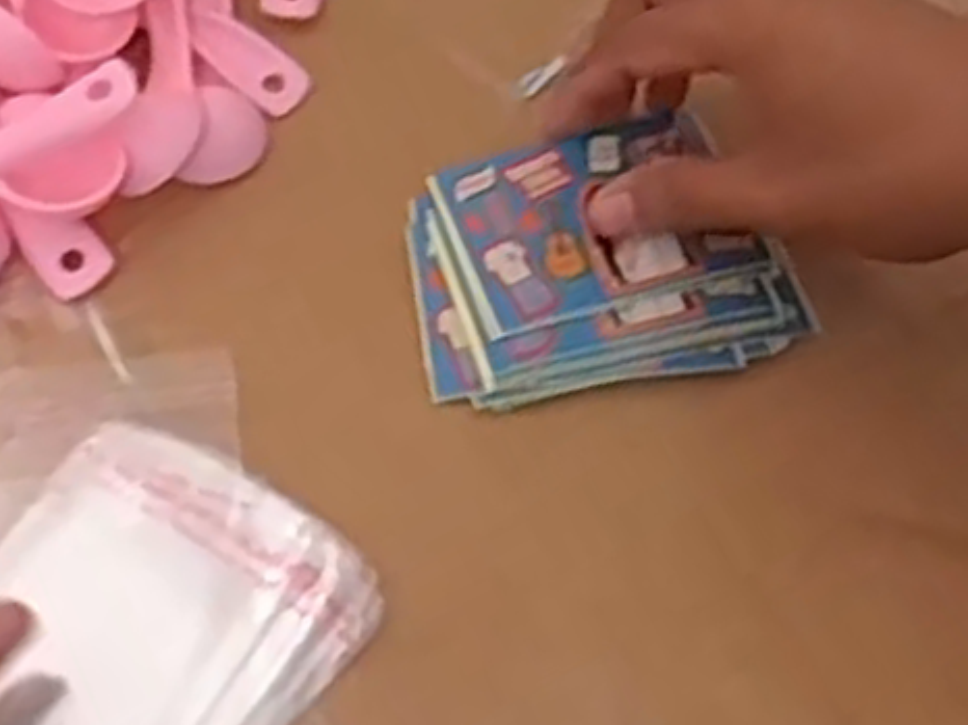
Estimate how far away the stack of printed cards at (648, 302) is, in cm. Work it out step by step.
Edges: (416, 315), (783, 253)
Physical span ≈ 11.1 cm
Span in pixels = √((783 − 416)² + (315 − 253)²) = 372 px
Focal length ≈ 1490 px
Distance from the camera = focal length × physical span / span in pixels = 1490 × 11.1 / 372 = 44.5 cm
